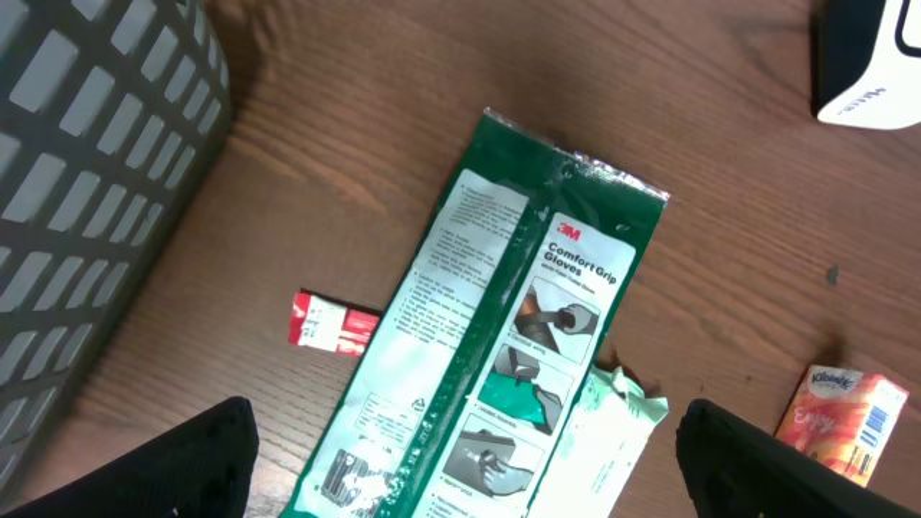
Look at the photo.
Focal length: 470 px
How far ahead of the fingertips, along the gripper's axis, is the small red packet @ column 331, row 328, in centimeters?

Around 18.2 centimeters forward.

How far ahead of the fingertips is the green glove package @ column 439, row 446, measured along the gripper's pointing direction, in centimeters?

Roughly 13.4 centimeters.

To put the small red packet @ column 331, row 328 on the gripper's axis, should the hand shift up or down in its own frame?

Go down.

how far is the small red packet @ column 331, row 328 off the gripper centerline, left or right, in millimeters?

From here, 86 millimeters left.

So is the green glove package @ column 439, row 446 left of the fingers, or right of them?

Left, that's it.

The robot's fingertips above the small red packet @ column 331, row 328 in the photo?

No.

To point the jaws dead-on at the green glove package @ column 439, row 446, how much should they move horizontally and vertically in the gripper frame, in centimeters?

You'd move 1.4 centimeters left and 15.4 centimeters down.

